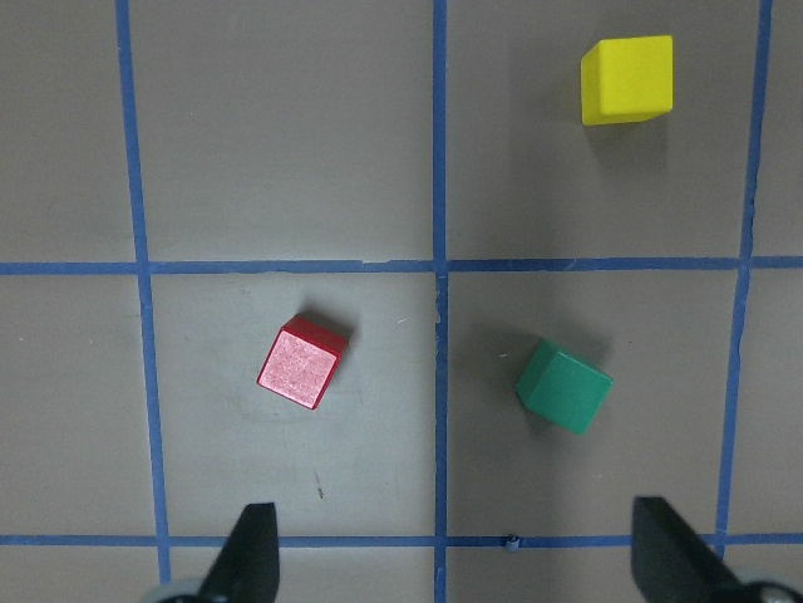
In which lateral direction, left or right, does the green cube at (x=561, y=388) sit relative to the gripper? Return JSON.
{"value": "right"}

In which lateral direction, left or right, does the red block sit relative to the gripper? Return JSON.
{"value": "left"}

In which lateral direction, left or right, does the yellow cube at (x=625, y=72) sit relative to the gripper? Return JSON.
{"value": "right"}

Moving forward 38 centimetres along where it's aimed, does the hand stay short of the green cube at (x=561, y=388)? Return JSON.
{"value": false}

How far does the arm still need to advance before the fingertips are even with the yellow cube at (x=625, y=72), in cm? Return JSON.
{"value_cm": 25.8}

